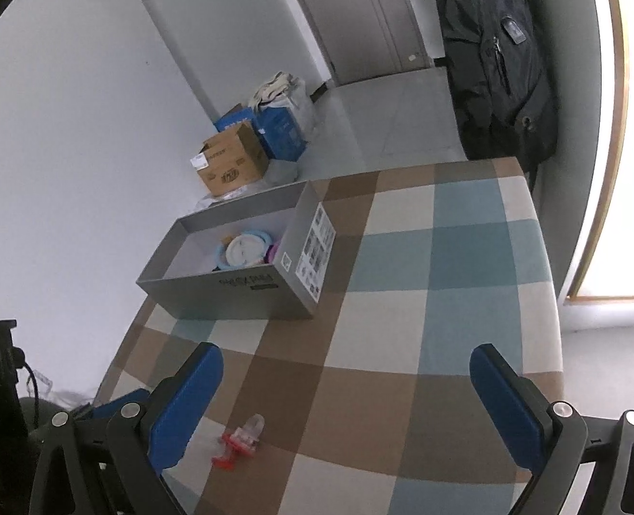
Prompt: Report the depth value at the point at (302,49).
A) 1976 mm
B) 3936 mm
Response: A)

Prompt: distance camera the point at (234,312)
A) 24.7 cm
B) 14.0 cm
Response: A)

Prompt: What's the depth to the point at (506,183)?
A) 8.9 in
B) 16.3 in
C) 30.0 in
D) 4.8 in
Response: A)

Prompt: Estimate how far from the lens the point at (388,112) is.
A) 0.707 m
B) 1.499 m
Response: B)

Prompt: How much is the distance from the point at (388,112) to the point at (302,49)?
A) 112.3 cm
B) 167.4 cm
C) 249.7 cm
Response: A)

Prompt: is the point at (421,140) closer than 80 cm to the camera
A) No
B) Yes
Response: A)

